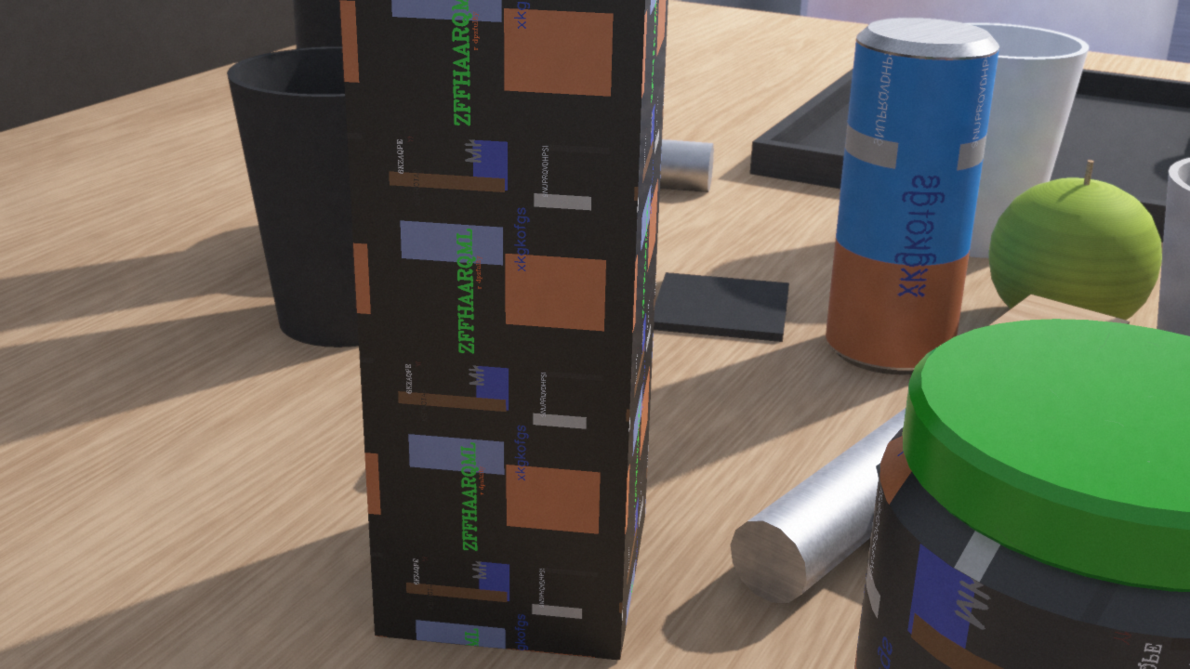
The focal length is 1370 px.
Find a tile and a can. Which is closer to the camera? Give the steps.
Tile: pixel (721, 307), depth ≈ 60.0 cm
Can: pixel (908, 189), depth ≈ 51.6 cm
Compare the depths: 51.6 < 60.0
Answer: can
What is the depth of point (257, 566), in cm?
42.0
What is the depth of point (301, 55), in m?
0.574
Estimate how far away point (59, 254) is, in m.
0.650
